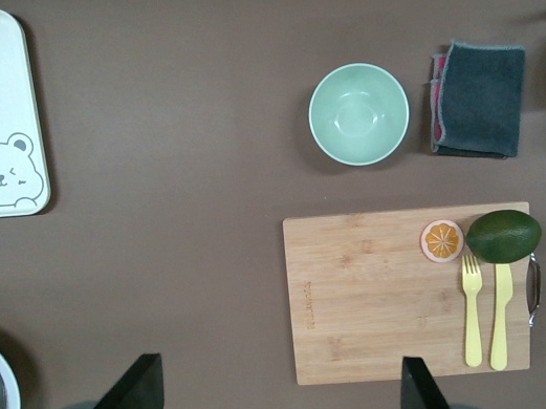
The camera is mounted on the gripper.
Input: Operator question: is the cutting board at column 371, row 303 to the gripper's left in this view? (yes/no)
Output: no
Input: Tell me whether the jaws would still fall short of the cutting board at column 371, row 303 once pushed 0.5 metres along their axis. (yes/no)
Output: no
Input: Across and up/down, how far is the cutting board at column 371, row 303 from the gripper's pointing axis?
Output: 0.095 metres right / 0.102 metres down
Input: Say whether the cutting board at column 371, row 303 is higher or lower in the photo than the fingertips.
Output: higher
